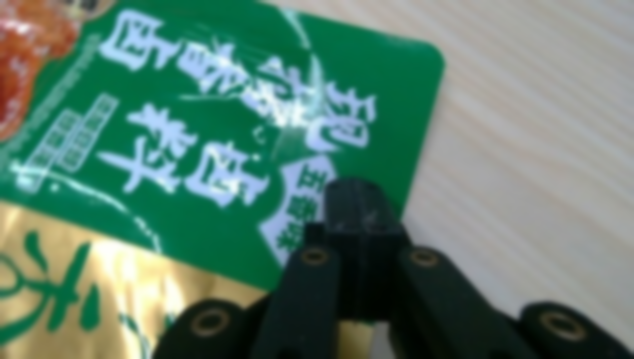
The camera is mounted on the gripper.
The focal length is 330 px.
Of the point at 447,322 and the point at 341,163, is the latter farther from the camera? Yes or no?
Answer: yes
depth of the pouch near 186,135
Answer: about 13.2 cm
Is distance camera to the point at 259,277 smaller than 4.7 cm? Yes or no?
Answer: no
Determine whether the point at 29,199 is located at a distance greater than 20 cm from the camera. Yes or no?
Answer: no
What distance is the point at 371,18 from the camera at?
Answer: about 15.8 cm
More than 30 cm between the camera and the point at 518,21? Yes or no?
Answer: no
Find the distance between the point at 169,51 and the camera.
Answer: about 14.1 cm
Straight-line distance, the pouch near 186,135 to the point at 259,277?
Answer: about 6.5 cm
